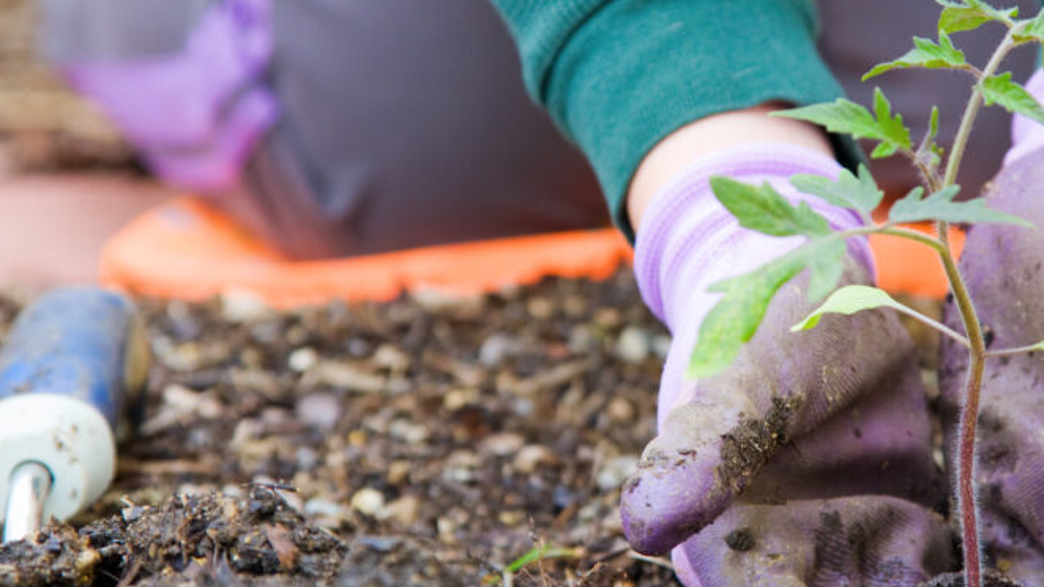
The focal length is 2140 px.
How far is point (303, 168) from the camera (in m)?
0.847
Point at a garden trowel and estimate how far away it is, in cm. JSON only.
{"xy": [24, 461], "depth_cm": 57.7}
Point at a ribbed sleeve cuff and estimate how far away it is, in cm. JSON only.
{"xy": [686, 60], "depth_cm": 59.4}
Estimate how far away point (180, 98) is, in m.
0.875
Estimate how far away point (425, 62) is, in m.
0.832
